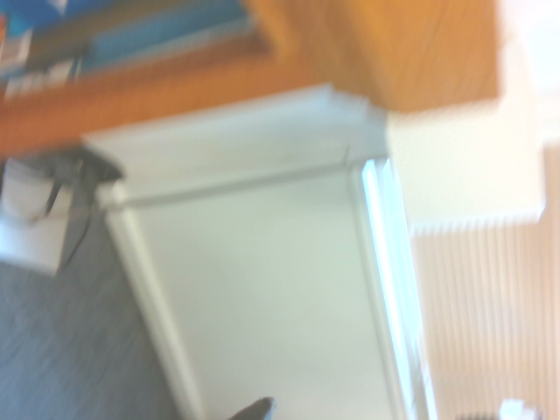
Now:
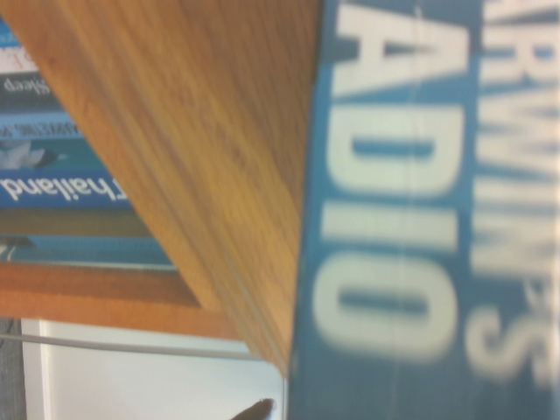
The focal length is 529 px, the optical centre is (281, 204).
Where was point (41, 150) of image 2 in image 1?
out of view
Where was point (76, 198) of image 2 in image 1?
out of view
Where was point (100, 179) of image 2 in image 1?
out of view
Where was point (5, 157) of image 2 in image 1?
out of view
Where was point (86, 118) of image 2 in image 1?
out of view
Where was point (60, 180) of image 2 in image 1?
out of view
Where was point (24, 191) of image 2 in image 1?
out of view
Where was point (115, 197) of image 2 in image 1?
out of view
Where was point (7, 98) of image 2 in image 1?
out of view
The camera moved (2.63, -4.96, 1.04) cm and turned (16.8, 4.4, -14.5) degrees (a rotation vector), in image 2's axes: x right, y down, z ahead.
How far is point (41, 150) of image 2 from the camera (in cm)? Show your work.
Match in image 1: out of view, so can't triangulate
Depth by eye ≈ 30.1 cm
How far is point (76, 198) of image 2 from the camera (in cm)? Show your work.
Match in image 1: out of view, so can't triangulate
Depth by eye ≈ 31.0 cm
